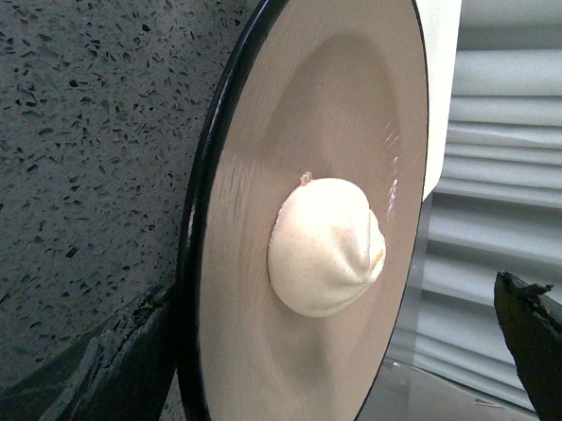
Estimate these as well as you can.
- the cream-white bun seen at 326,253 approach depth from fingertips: 1.2 inches.
